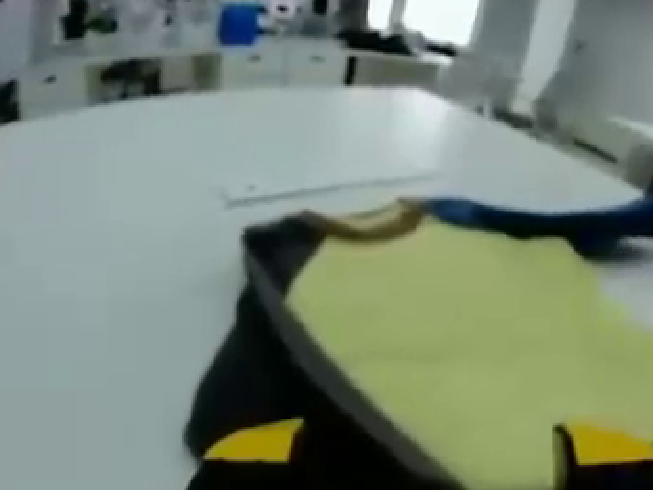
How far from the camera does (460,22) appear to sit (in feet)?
14.883

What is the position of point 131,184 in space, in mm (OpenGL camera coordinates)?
(-239, 71, -447)

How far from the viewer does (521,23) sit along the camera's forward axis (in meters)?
3.457

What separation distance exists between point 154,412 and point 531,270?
1.063ft

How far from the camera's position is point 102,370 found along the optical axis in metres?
0.222

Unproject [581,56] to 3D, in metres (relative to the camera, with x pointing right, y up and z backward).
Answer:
(2.845, 2.306, -3.727)

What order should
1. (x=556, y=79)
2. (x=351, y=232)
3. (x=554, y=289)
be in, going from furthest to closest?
(x=556, y=79) > (x=351, y=232) > (x=554, y=289)

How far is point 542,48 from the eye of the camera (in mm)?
3544

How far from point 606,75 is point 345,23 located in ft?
10.094

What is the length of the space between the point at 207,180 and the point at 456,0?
544.9cm

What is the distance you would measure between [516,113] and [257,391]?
13.263 feet

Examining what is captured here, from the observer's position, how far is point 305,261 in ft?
1.095

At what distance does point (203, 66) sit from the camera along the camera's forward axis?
7.915ft

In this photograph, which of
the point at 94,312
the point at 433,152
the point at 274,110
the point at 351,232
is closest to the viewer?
the point at 94,312

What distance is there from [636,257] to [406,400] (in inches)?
14.99

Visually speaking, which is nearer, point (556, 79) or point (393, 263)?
point (393, 263)

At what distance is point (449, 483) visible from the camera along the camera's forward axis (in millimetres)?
148

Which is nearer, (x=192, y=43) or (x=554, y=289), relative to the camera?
(x=554, y=289)

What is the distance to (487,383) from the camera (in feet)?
0.727

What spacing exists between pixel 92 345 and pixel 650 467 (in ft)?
0.962

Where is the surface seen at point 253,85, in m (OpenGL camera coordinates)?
(-0.449, 0.892, -2.172)

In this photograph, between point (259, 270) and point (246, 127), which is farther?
point (246, 127)

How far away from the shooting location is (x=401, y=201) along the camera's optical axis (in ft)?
1.437
